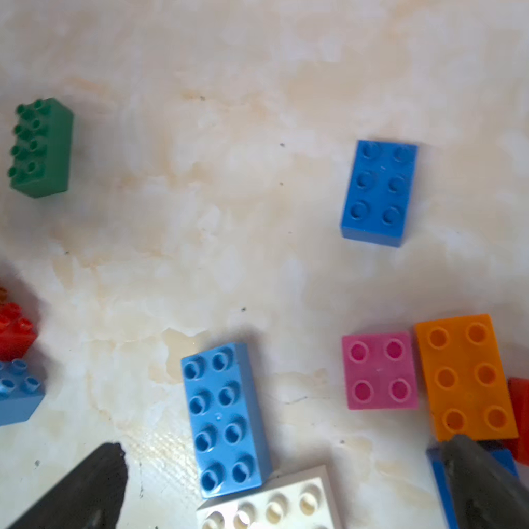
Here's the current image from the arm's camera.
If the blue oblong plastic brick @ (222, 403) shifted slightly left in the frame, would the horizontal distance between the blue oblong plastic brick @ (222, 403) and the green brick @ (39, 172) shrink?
Yes

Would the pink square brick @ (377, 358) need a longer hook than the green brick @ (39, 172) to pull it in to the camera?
No

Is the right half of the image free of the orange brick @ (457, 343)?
No

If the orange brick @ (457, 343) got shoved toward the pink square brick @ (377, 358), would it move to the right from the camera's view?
No

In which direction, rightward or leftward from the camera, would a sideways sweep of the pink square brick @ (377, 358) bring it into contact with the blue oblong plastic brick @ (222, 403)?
Leftward

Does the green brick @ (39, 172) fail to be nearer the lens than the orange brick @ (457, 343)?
Yes

